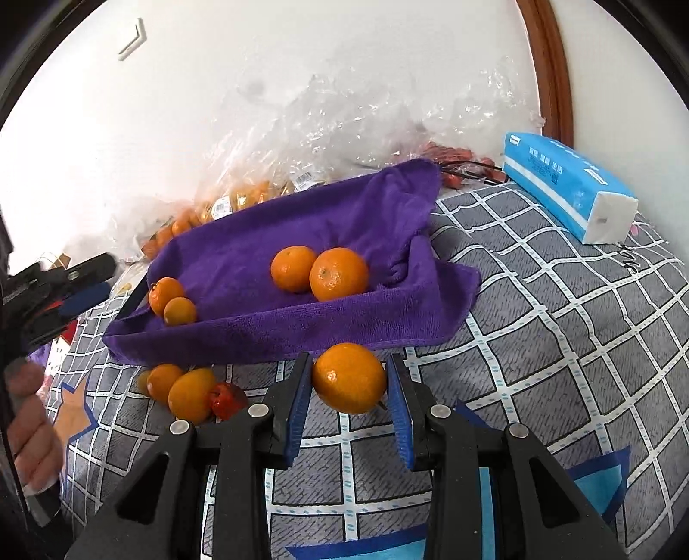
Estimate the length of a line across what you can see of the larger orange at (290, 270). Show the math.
Real size: about 3.6 cm
Opposite edges: (286, 291), (297, 246)
Apparent size = sqrt((297 - 286)^2 + (291 - 246)^2) = 46 px
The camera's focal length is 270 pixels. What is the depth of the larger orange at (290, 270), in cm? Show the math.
Depth = focal length * real size / apparent size = 270 * 3.6 / 46 = 21.1 cm
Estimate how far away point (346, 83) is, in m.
0.35
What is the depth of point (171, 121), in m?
0.36
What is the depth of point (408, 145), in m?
0.30
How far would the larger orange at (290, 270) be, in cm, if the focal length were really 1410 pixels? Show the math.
Depth = focal length * real size / apparent size = 1410 * 3.6 / 46 = 110.3 cm
